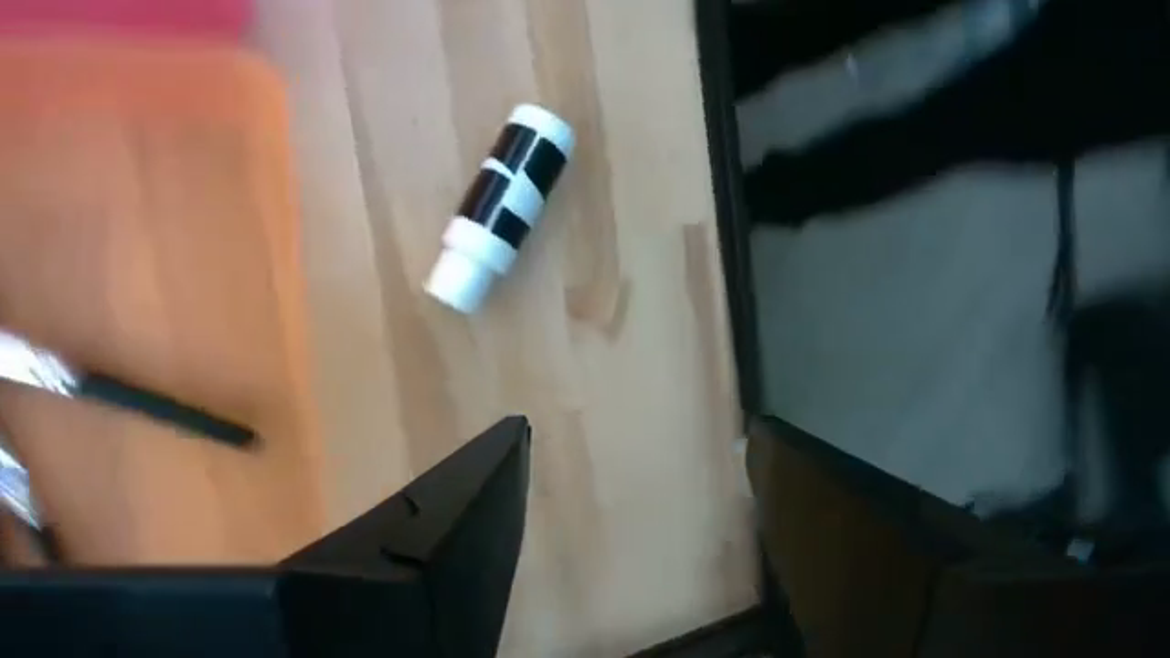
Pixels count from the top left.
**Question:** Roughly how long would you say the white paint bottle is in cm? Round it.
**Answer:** About 10 centimeters.

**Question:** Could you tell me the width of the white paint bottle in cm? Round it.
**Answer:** 3 centimeters, roughly.

